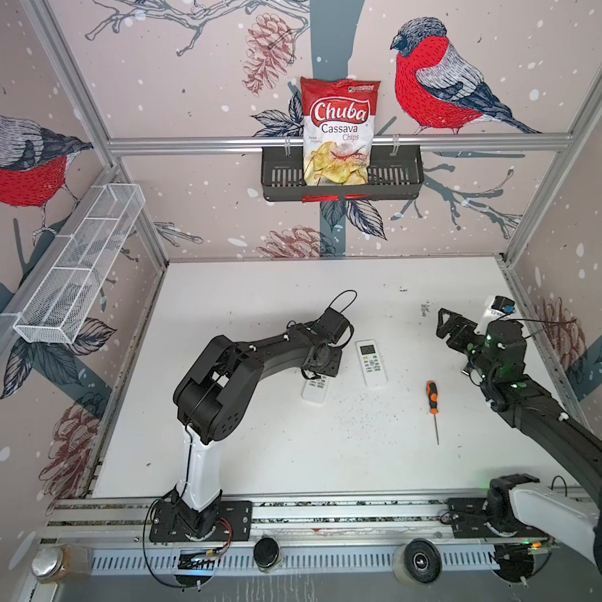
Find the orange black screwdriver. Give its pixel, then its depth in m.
(431, 390), 0.913 m
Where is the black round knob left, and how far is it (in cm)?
(267, 553), 62.5 cm
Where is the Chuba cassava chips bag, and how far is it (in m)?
(337, 115), 0.841 m
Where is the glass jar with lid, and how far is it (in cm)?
(50, 563), 61.4 cm
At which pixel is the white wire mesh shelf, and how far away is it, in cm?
(56, 313), 70.7 cm
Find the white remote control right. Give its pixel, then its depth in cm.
(374, 373), 94.9 cm
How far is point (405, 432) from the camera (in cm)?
86.7
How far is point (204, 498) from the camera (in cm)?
62.5
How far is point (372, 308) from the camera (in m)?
1.097
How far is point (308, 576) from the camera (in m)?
0.687
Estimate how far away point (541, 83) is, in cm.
85.5
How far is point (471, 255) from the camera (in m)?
1.281
